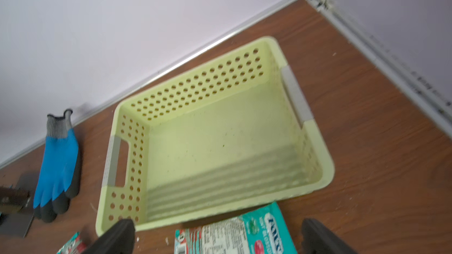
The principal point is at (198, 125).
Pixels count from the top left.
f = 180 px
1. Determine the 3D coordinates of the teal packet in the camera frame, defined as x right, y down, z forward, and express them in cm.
(3.5, 14.0, 22.6)
